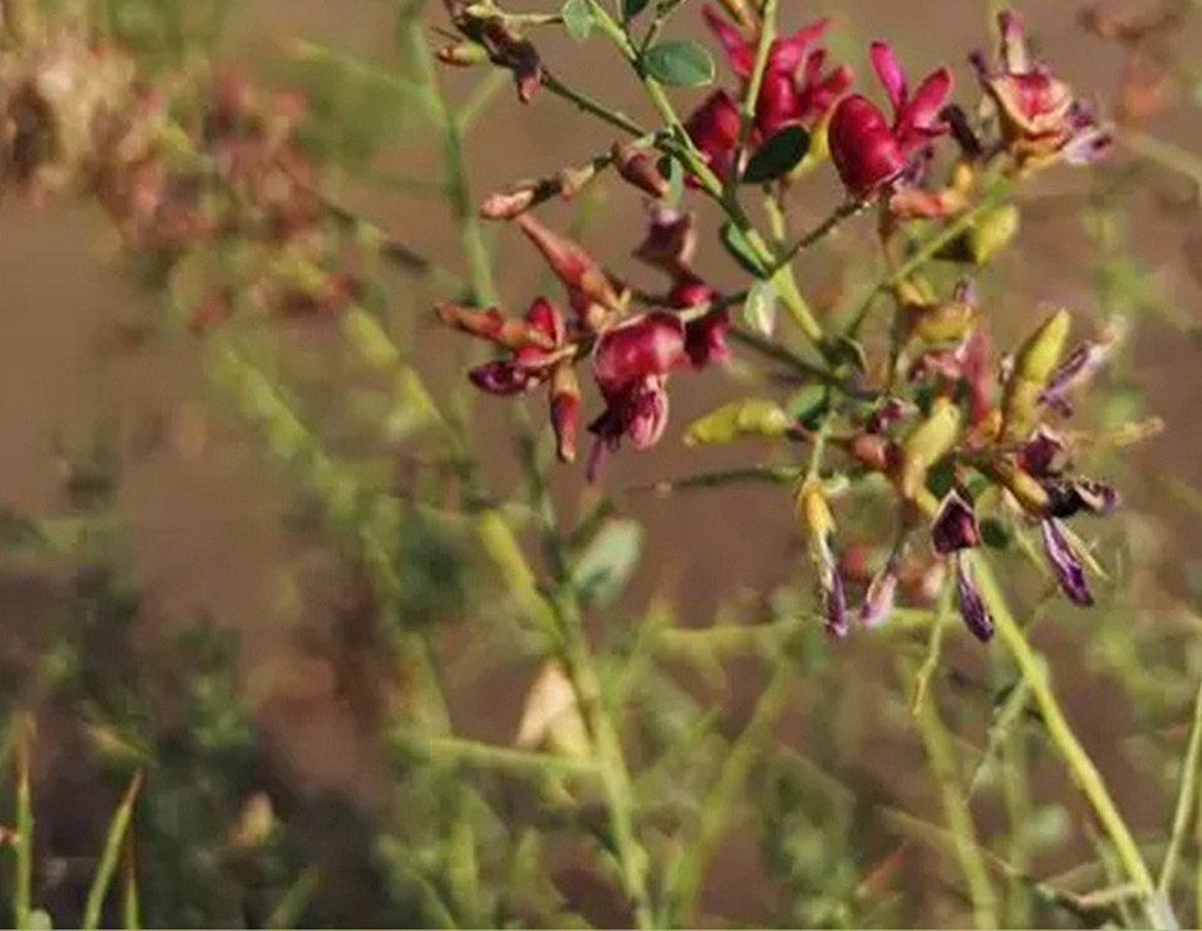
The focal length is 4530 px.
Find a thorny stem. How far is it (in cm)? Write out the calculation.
Pixel: (589, 691)
Endpoints: (521, 426), (648, 924)
Apparent span = √((648 − 521)² + (924 − 426)²) = 514 px
Actual span ≈ 5.7 cm
Depth = focal length × actual span / apparent span = 4530 × 5.7 / 514 = 50.2 cm
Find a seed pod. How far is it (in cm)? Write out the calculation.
Pixel: (1032, 373)
Endpoints: (1003, 437), (1062, 308)
Apparent span = √((1062 − 1003)² + (437 − 308)²) = 142 px
Actual span ≈ 1.2 cm
Depth = focal length × actual span / apparent span = 4530 × 1.2 / 142 = 38.3 cm
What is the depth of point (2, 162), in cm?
53.1
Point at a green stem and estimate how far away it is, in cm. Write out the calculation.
Pixel: (1071, 744)
Endpoints: (974, 552), (1166, 924)
Apparent span = √((1166 − 974)² + (924 − 552)²) = 419 px
Actual span ≈ 3.6 cm
Depth = focal length × actual span / apparent span = 4530 × 3.6 / 419 = 38.9 cm
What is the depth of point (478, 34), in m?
0.367
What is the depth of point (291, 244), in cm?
56.7
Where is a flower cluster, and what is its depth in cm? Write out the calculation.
Pixel: (979, 457)
Endpoints: (842, 633), (1067, 314)
Apparent span = √((1067 − 842)² + (633 − 314)²) = 390 px
Actual span ≈ 3.2 cm
Depth = focal length × actual span / apparent span = 4530 × 3.2 / 390 = 37.2 cm
